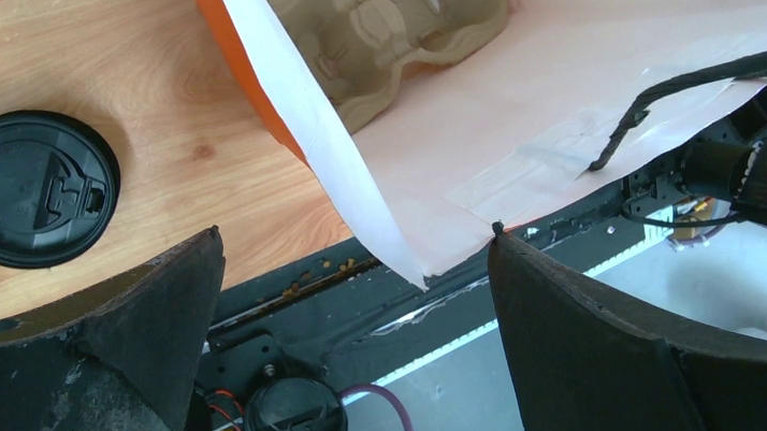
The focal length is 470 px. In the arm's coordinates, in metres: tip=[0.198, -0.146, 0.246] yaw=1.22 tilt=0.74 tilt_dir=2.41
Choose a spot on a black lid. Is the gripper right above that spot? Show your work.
Black lid: at (27, 187)
Going straight down, the gripper lands at: (355, 238)
Gap right in the picture ≈ -0.146 m
Gap up in the picture ≈ -0.016 m (as if seen from straight overhead; perspective puts the point's pixel above the landing spot)
Picture right, in the arm's axes = (cos(yaw), sin(yaw)) = (cos(1.22), sin(1.22)) = (0.344, 0.939)
Picture up, in the arm's axes = (-sin(yaw), cos(yaw)) = (-0.939, 0.344)
Move = gap right × picture right + gap up × picture up = -0.146 × (0.344, 0.939) + (-0.016) × (-0.939, 0.344) = (-0.035, -0.143) m
New position = tip + move = (0.198, -0.146) + (-0.035, -0.143) = (0.163, -0.289) m
Distance to move = √((-0.035)² + (-0.143)²) = 0.147 m
Lined up (within 0.02 m)? 0.147 ≥ 0.02, so no
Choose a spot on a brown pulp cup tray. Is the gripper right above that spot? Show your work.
Brown pulp cup tray: at (365, 31)
Going straight down, the gripper lands at: (355, 238)
Gap right in the picture ≈ 0.065 m
Gap up in the picture ≈ 0.084 m
Picture right, in the arm's axes = (cos(yaw), sin(yaw)) = (cos(1.22), sin(1.22)) = (0.344, 0.939)
Picture up, in the arm's axes = (-sin(yaw), cos(yaw)) = (-0.939, 0.344)
Move = gap right × picture right + gap up × picture up = 0.065 × (0.344, 0.939) + 0.084 × (-0.939, 0.344) = (-0.057, 0.090) m
New position = tip + move = (0.198, -0.146) + (-0.057, 0.090) = (0.141, -0.056) m
Distance to move = √((-0.057)² + 0.090²) = 0.107 m
Lined up (within 0.02 m)? 0.107 ≥ 0.02, so no
